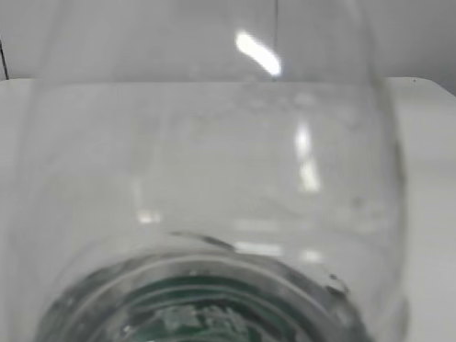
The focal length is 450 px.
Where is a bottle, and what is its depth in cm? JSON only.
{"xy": [243, 163], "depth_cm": 37.5}
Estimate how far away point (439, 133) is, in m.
0.42
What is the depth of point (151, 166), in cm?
36.8
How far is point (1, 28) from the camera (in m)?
0.66
